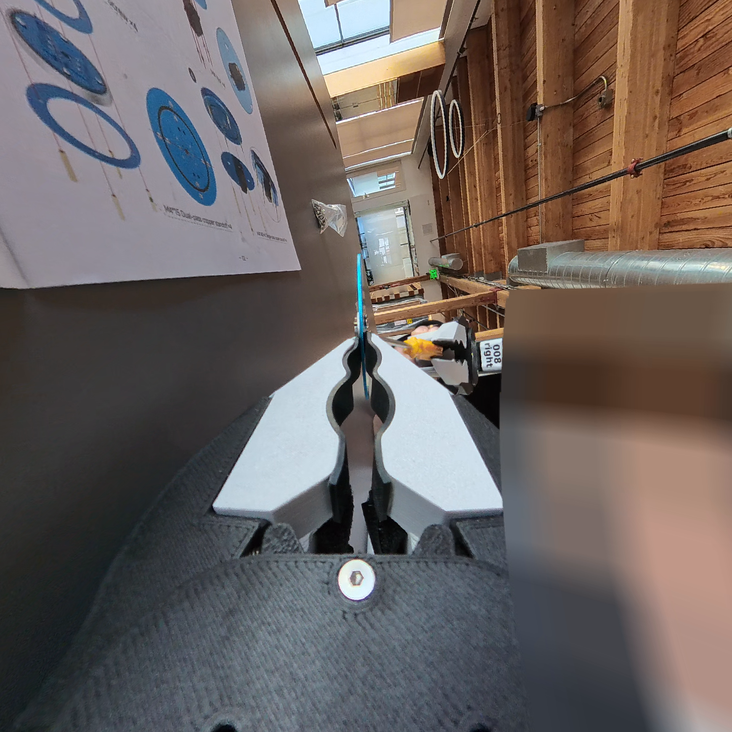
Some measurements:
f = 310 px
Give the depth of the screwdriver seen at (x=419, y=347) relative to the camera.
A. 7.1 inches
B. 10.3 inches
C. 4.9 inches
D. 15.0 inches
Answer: B. 10.3 inches
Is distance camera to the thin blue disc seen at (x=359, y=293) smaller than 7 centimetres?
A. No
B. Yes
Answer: A. No
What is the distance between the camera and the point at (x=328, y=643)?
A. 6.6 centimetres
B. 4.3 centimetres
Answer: B. 4.3 centimetres
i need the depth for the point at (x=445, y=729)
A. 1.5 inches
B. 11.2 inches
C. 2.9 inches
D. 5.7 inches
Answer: A. 1.5 inches
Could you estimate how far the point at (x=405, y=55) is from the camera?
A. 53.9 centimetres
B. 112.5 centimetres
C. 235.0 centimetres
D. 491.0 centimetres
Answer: D. 491.0 centimetres
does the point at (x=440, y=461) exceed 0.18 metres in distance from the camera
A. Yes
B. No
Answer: B. No
